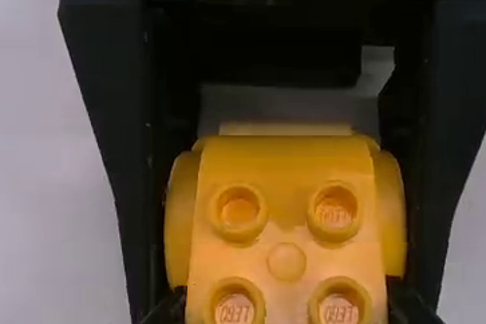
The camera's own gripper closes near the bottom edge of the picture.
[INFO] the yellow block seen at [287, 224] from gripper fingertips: 1.8 cm
